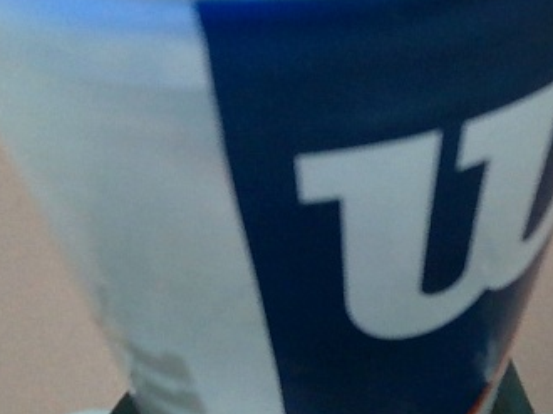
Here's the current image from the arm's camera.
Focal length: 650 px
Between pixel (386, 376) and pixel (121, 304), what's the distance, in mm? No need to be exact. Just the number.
33

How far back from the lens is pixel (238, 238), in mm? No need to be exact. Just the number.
61

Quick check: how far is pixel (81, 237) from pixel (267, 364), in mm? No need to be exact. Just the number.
25

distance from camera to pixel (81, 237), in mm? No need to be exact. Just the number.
72

